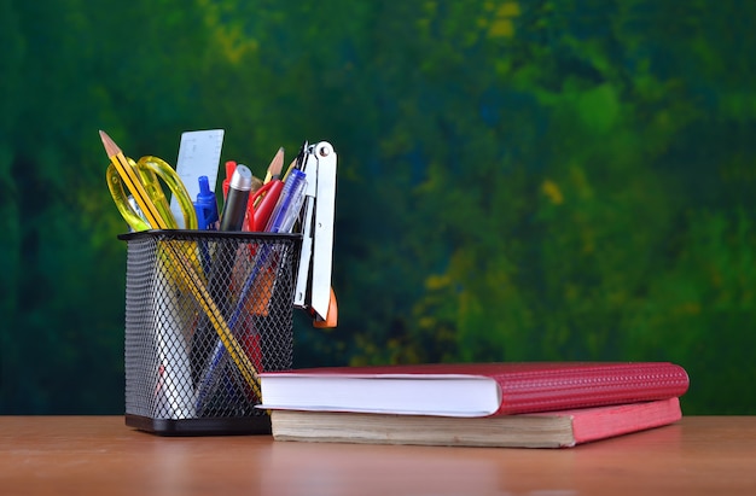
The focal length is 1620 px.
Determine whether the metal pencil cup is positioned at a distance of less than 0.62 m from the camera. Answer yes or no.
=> no
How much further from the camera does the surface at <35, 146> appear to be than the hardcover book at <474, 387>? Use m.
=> approximately 0.324 m
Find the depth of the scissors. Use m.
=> approximately 0.819 m
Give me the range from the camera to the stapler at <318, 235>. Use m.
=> approximately 0.854 m
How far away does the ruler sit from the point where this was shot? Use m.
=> approximately 0.865 m
